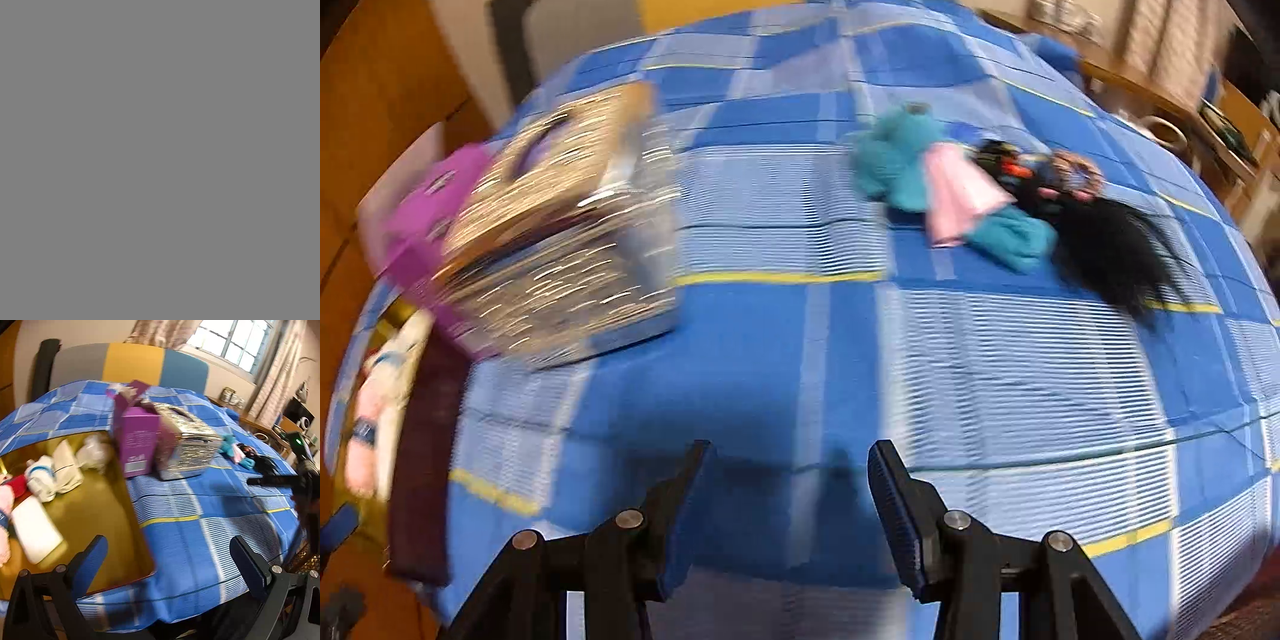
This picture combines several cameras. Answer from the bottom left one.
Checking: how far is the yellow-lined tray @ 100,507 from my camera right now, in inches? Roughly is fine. Close to 9in.
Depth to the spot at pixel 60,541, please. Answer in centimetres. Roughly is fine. The spot at pixel 60,541 sits about 16cm away.
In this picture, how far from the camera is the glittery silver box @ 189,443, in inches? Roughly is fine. Looks like 10in.
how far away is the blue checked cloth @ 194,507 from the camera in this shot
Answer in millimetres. Around 252mm.
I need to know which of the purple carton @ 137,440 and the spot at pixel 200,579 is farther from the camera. The purple carton @ 137,440 lies farther out.
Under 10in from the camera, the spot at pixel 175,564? yep
